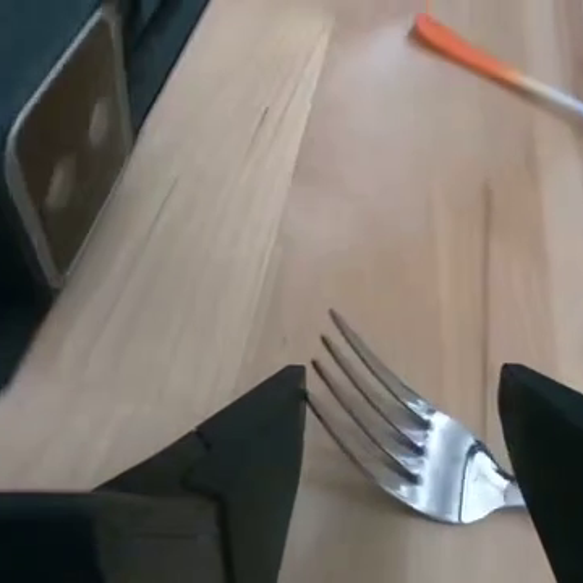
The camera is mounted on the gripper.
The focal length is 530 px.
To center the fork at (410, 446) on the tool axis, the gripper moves 0.4 centimeters to the right and 2.5 centimeters down.
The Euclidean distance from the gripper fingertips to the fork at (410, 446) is 2.8 centimeters.
